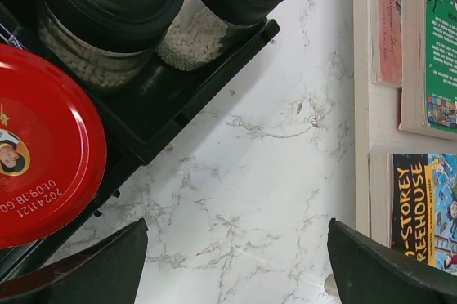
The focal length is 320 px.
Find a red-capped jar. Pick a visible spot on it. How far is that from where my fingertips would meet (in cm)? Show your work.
Where the fingertips would meet: pixel (236, 229), depth ≈ 14.9 cm
Red-capped jar: pixel (29, 143), depth ≈ 10.3 cm
Ahead = object depth − fingertip depth = 10.3 − 14.9 = -4.6 cm
Right of the fingertips ≈ -6.7 cm
Down from the fingertips ≈ -3.4 cm
Total distance = √(ahead² + right² + down²) = √((-4.6)² + (-6.7)² + (-3.4)²) = 8.8 cm
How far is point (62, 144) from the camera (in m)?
0.11
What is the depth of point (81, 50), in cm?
15.9
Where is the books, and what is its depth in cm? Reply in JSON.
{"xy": [450, 53], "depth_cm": 31.5}
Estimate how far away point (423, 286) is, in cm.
7.4
